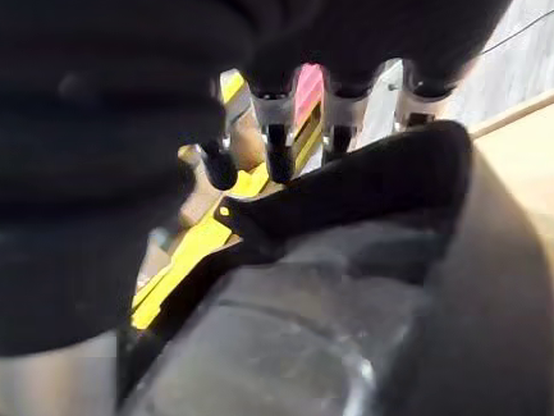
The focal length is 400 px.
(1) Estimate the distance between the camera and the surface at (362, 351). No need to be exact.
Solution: 142 millimetres
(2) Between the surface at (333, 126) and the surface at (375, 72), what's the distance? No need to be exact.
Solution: 50 millimetres
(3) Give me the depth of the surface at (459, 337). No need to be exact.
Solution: 99 millimetres
